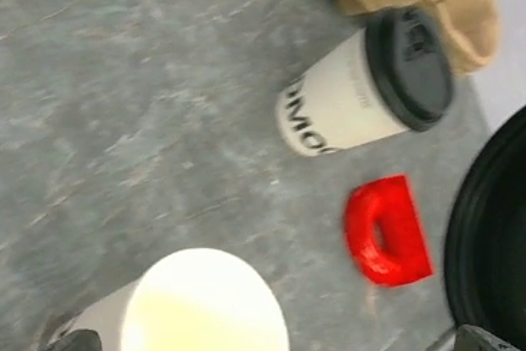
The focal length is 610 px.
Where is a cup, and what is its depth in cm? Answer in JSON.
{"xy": [371, 95], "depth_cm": 41.2}
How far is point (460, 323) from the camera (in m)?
0.209
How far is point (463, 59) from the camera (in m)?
0.575
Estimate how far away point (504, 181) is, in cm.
20.6
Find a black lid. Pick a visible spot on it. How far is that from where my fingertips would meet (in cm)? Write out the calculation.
Where the fingertips would meet: at (275, 343), depth ≈ 14.9 cm
Black lid: at (404, 45), depth ≈ 40.7 cm
Ahead = object depth − fingertip depth = 40.7 − 14.9 = 25.8 cm
Right of the fingertips ≈ 8.3 cm
Down from the fingertips ≈ -16.6 cm
Distance = √(ahead² + right² + down²) = √(25.8² + 8.3² + (-16.6)²) = 31.8 cm
